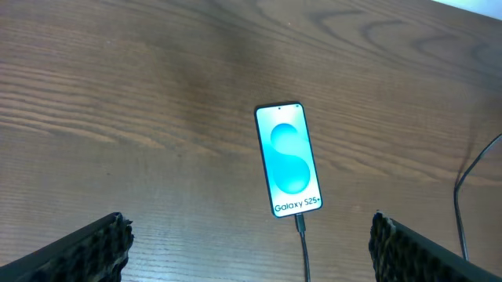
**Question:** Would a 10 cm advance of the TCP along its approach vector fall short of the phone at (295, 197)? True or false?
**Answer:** true

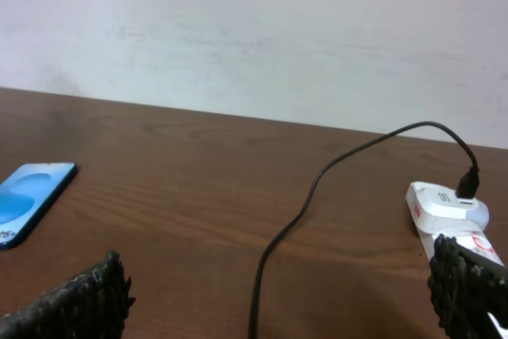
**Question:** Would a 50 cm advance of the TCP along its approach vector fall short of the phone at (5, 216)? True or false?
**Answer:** false

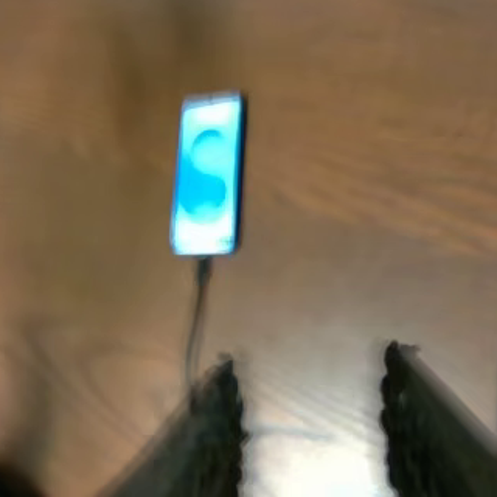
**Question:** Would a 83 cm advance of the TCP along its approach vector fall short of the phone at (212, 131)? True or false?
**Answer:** false

